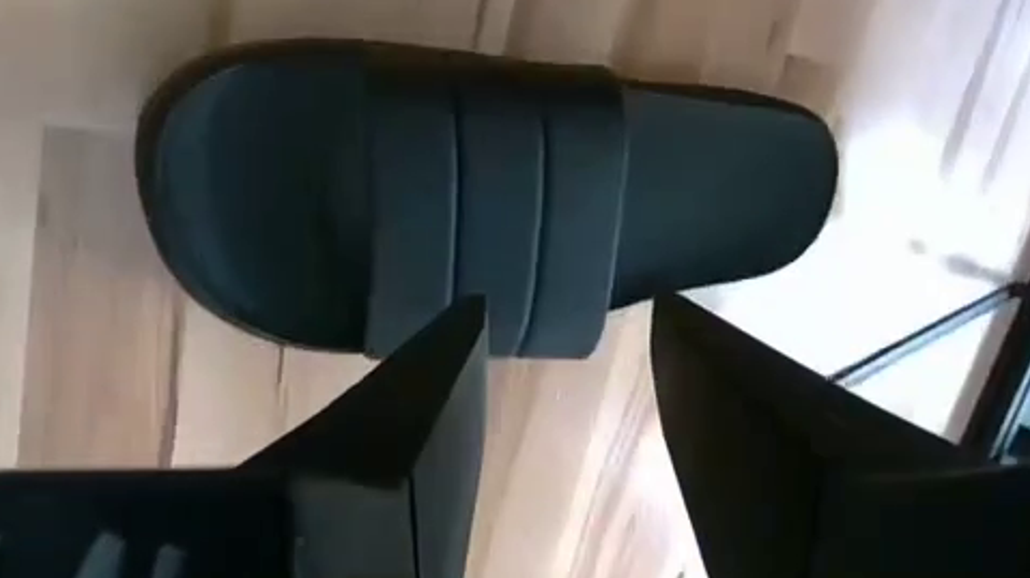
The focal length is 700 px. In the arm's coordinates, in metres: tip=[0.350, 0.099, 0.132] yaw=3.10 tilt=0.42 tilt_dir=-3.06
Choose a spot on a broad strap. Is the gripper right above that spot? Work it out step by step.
Broad strap: at (497, 129)
Going straight down, the gripper lands at: (414, 176)
Gap right in the picture ≈ 0.024 m
Gap up in the picture ≈ 0.012 m
Picture right, in the arm's axes = (cos(yaw), sin(yaw)) = (cos(3.10), sin(3.10)) = (-0.999, 0.042)
Picture up, in the arm's axes = (-sin(yaw), cos(yaw)) = (-0.042, -0.999)
Move = gap right × picture right + gap up × picture up = 0.024 × (-0.999, 0.042) + 0.012 × (-0.042, -0.999) = (-0.024, -0.011) m
Goal = tip + move = (0.350, 0.099) + (-0.024, -0.011) = (0.326, 0.088) m
Length of the move = √((-0.024)² + (-0.011)²) = 0.026 m
Lined up (within 0.02 m)? 0.026 ≥ 0.02, so no
